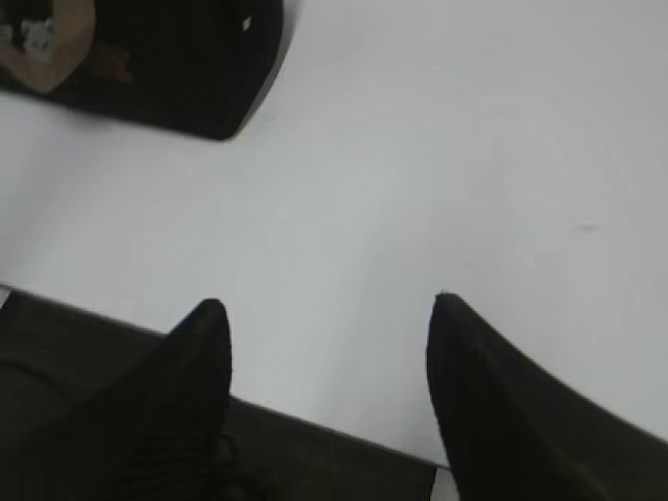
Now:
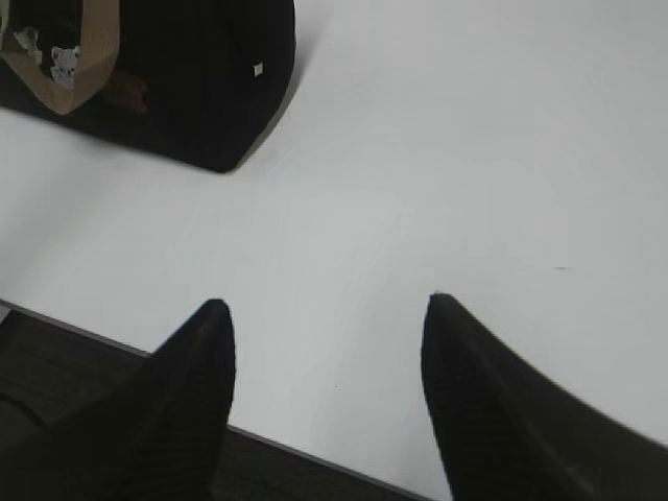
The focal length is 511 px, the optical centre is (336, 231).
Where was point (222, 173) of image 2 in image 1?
[218, 140]
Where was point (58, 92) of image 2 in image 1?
[37, 69]
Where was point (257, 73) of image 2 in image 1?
[245, 28]
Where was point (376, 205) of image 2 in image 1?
[380, 165]
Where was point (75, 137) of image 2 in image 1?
[61, 112]
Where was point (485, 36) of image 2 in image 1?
out of view
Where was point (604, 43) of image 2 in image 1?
out of view
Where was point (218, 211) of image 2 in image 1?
[217, 183]
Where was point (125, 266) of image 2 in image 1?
[128, 247]
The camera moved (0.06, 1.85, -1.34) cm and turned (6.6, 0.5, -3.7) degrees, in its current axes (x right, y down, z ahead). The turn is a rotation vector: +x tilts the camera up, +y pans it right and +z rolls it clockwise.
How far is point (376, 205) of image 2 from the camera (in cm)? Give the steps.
In image 1: (380, 165)
Lens distortion: small
With the camera's turn undone = (380, 165) rotated by (-6.6, -0.5, 3.7) degrees = (377, 227)
Disparity in y = 227 − 205 = 22 px
Pixels from centre = 227 − 231 = -4 px
Depth = (focal length × move down − pixels from centre × move ahead) ÷ disparity = (511 × 1.85 − (-4) × (-1.34)) ÷ 22 = (945.35 − 5.36) ÷ 22 = 939.99 ÷ 22 = 42.7 cm
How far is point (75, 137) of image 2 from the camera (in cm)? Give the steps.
In image 1: (61, 112)
Lens distortion: small
With the camera's turn undone = (61, 112) rotated by (-6.6, -0.5, 3.7) degrees = (68, 155)
Disparity in y = 155 − 137 = 18 px
Pixels from centre = 155 − 231 = -76 px
Depth = (focal length × move down − pixels from centre × move ahead) ÷ disparity = (511 × 1.85 − (-76) × (-1.34)) ÷ 18 = (945.35 − 101.84) ÷ 18 = 843.51 ÷ 18 = 46.9 cm
